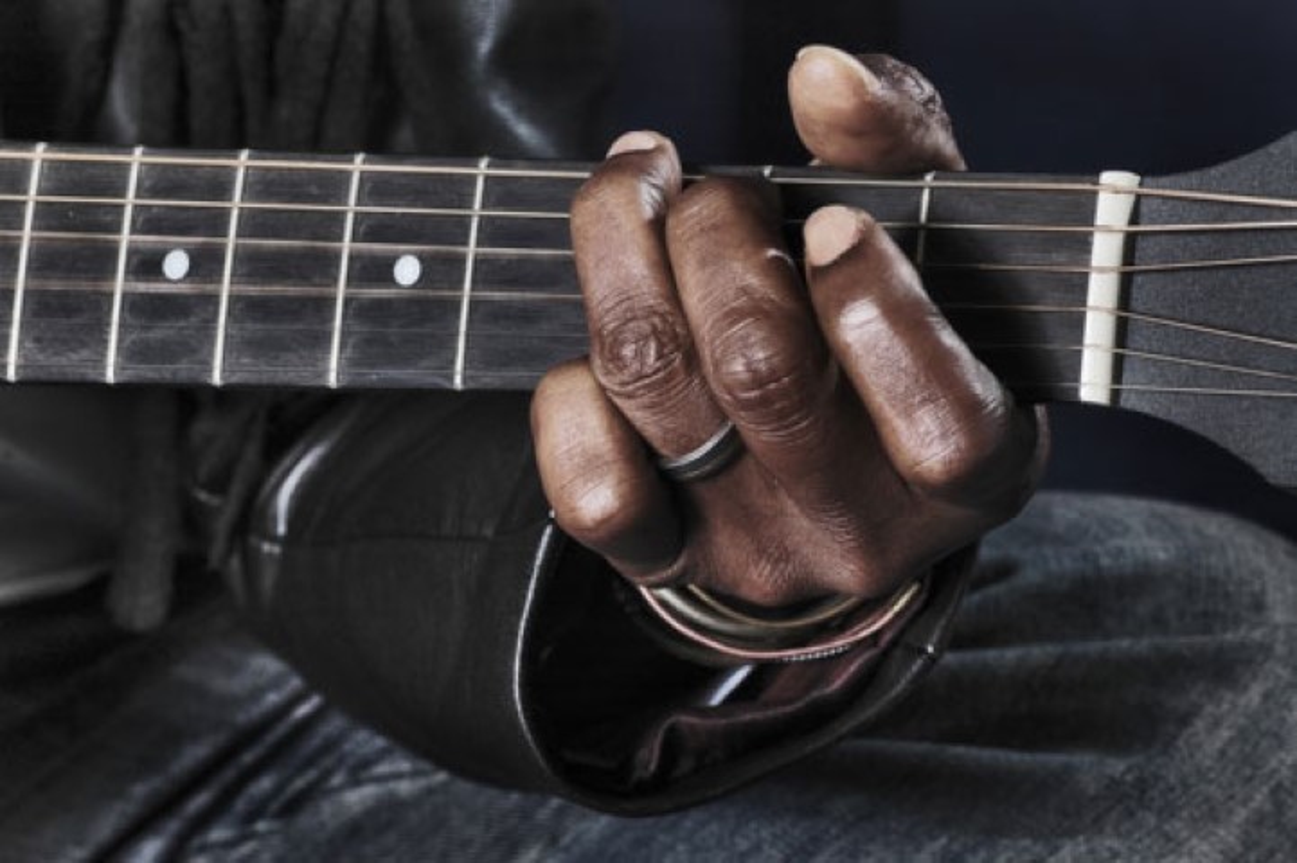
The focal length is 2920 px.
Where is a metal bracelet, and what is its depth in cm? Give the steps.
Position in the image: (778, 637)
Edges: (666, 626), (921, 597)
Size in pixels = sqrt((921 - 666)^2 + (626 - 597)^2) = 257 px
Real size: about 5.6 cm
Depth = focal length * real size / size in pixels = 2920 * 5.6 / 257 = 63.6 cm
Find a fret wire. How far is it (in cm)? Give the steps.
Position in the image: (121, 268)
Edges: (108, 382), (137, 148)
Size in pixels = sqrt((137 - 108)^2 + (382 - 148)^2) = 236 px
Real size: about 5.2 cm
Depth = focal length * real size / size in pixels = 2920 * 5.2 / 236 = 64.3 cm
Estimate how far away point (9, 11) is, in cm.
69.7
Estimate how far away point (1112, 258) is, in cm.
57.9
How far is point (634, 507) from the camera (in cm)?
57.3
